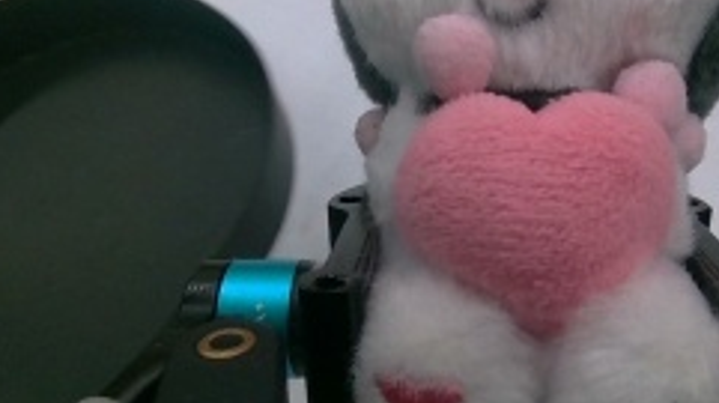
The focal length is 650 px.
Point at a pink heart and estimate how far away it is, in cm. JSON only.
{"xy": [535, 204], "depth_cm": 5.2}
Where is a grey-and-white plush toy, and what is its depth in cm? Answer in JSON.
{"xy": [535, 162], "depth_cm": 5.3}
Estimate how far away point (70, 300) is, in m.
0.224
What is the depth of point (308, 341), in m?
0.082
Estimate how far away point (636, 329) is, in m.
0.051
